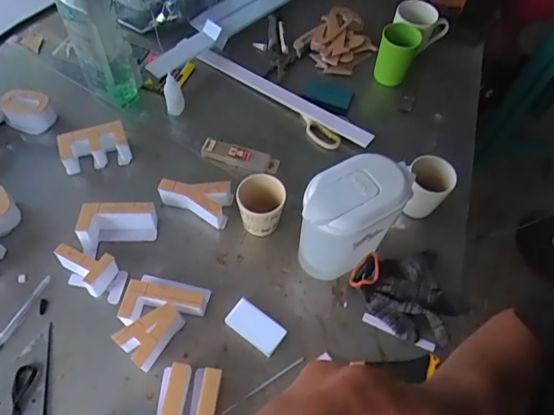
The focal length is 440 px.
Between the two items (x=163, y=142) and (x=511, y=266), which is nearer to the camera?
(x=163, y=142)

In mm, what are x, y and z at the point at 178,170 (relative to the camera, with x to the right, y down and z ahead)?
(-189, -71, 844)

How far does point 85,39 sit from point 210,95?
24.2 centimetres

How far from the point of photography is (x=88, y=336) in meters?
0.64

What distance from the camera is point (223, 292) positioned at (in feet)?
2.21

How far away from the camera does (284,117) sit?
2.940 ft

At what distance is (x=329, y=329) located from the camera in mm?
657

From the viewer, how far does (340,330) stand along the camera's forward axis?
0.66 meters

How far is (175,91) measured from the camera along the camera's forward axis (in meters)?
0.85

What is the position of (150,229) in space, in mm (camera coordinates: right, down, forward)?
(-208, 35, 725)

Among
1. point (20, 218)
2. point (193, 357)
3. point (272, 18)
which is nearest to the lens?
point (193, 357)

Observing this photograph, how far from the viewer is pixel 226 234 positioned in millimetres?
754

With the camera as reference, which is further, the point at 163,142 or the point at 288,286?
the point at 163,142

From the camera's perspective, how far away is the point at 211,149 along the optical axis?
0.82 m

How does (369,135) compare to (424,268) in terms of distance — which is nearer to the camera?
(424,268)

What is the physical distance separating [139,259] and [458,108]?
659mm

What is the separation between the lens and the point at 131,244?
2.382ft

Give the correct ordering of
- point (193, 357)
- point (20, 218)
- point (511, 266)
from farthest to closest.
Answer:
point (511, 266) → point (20, 218) → point (193, 357)

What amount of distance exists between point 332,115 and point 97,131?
0.43 metres

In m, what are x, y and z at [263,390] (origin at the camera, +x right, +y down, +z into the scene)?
(-0.018, 0.253, 0.608)

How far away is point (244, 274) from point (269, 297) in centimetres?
5.3

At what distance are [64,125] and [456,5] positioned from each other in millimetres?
862

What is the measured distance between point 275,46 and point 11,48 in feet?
2.00
